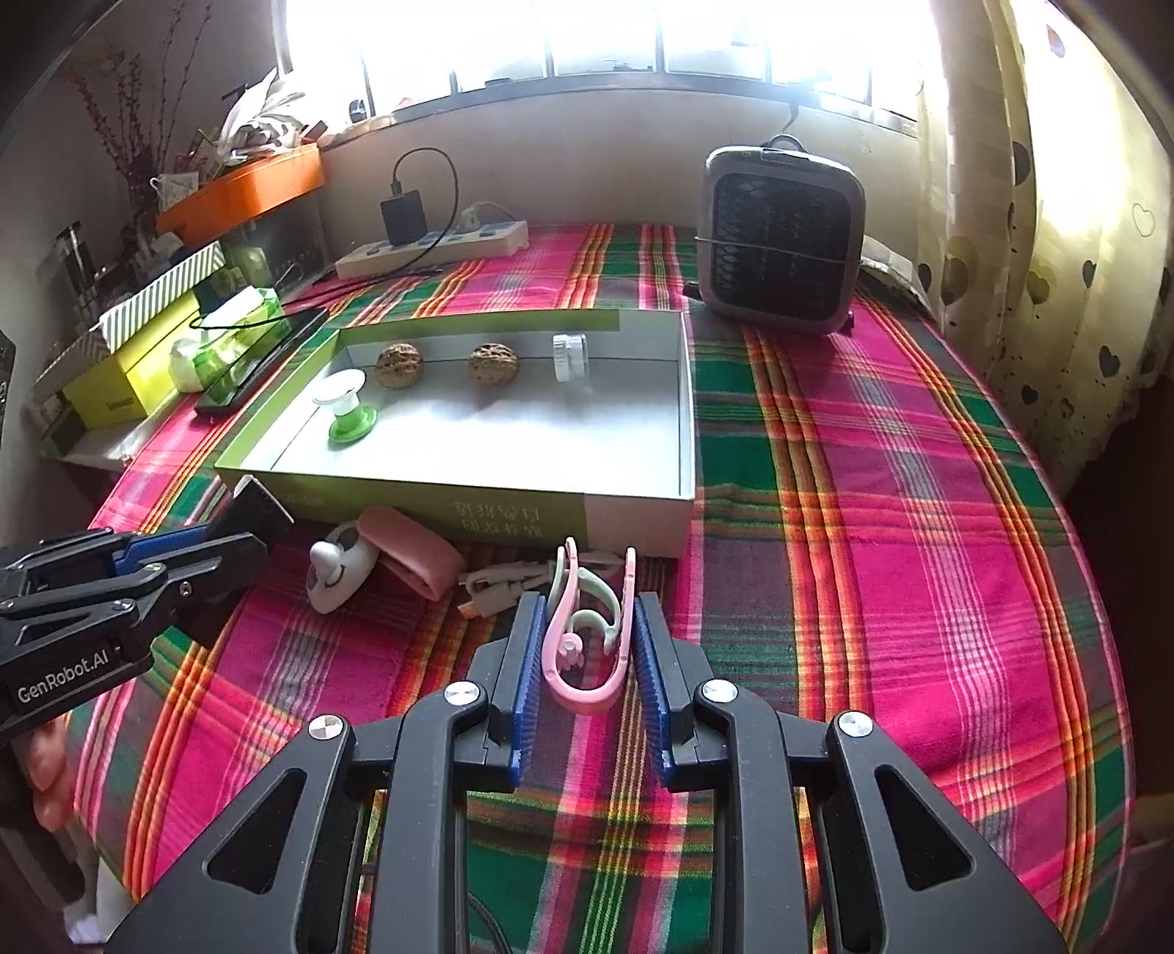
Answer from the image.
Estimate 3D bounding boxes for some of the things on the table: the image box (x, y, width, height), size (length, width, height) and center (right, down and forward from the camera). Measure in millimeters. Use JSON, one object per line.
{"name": "pink case", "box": [358, 506, 106, 95], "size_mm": [48, 19, 23], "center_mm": [-70, 31, 169]}
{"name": "white plastic device", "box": [306, 521, 74, 93], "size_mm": [36, 28, 25], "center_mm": [-99, 40, 162]}

